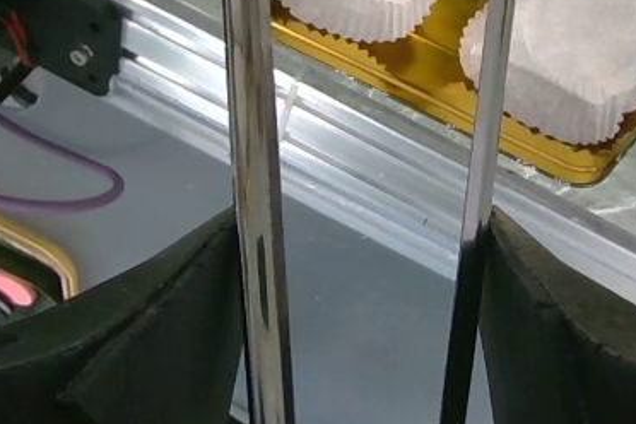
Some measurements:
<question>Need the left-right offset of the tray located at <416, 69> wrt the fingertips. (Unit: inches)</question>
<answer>With respect to the gripper tips, the lateral displacement of the tray located at <416, 69> is 0.7 in to the right.</answer>
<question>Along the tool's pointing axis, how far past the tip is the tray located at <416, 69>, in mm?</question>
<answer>The forward distance from the fingertips along the tool axis to the tray located at <416, 69> is 125 mm.</answer>
